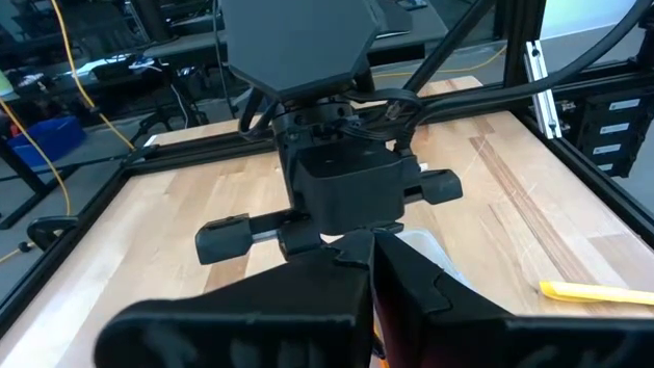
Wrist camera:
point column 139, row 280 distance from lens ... 42.2 centimetres
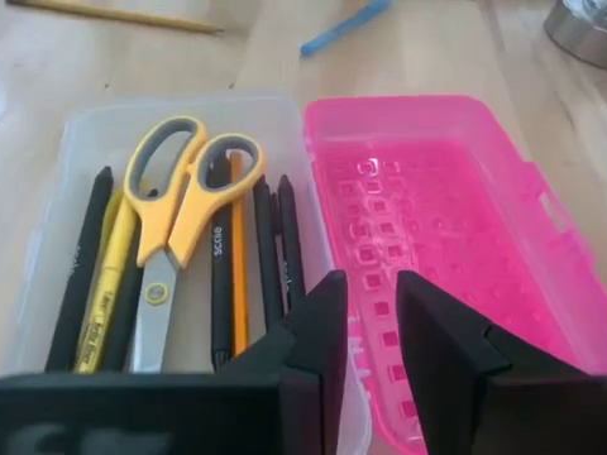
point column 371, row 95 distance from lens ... 33.3 centimetres
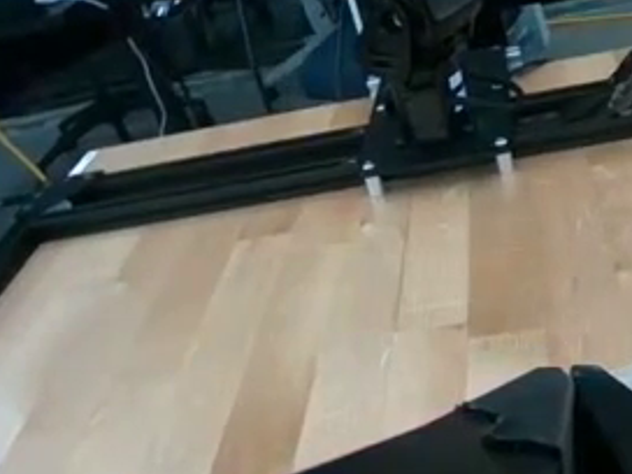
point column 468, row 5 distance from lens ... 53.6 centimetres
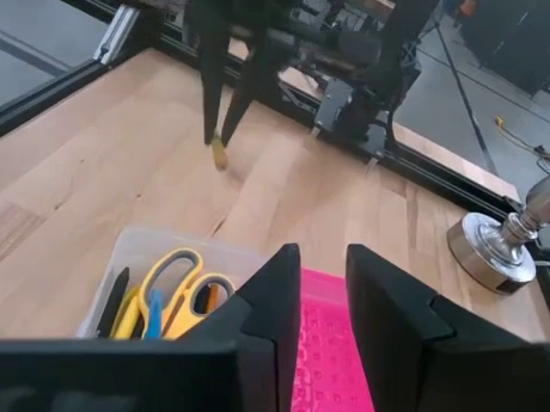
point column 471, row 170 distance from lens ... 76.3 centimetres
